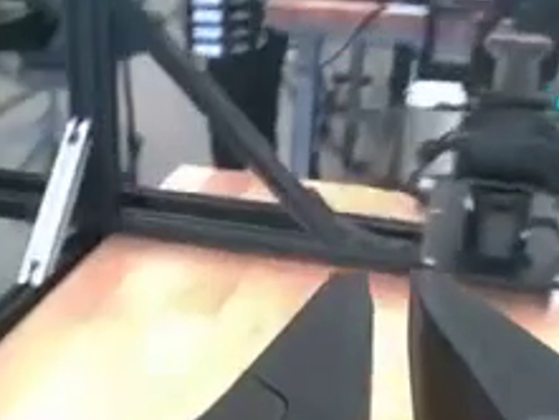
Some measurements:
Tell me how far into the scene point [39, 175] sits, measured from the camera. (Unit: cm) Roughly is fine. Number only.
87
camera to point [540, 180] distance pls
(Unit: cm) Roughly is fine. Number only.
66
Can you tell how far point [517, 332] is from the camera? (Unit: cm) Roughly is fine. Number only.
9
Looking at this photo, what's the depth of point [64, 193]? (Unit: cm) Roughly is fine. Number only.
74
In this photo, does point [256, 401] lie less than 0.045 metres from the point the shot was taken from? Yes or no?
no
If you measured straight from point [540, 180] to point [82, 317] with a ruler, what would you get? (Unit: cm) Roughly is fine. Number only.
39
